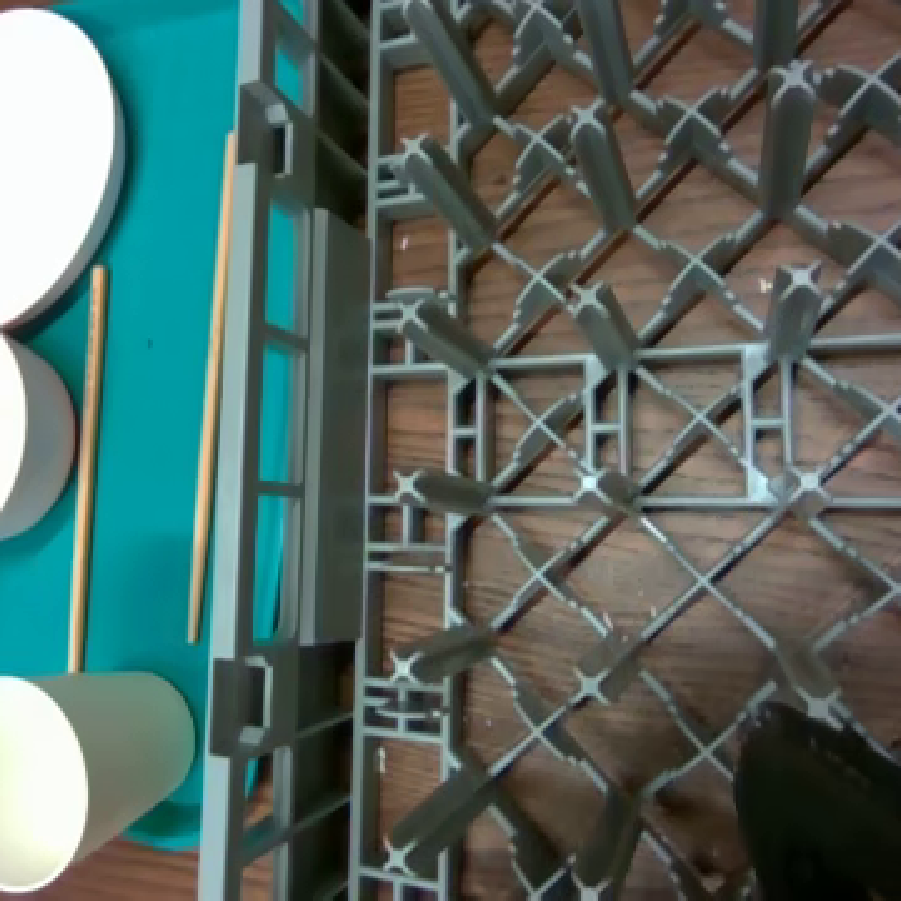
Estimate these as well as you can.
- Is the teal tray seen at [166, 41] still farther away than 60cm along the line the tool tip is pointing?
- No.
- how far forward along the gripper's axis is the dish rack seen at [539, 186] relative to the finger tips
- To be level with the dish rack, the gripper must still advance 25cm.
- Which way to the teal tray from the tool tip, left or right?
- Relative to my fingers, the teal tray is on my left.
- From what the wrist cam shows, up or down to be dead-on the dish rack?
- In this camera frame, the fingers aim at the dish rack once they move up.
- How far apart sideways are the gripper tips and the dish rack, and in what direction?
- Laterally, the dish rack lies away from the gripper tips by 7cm to the right.
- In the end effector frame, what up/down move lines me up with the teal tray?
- The TCP, moving up or down in the tool frame to center on the teal tray, needs to go 9cm up.
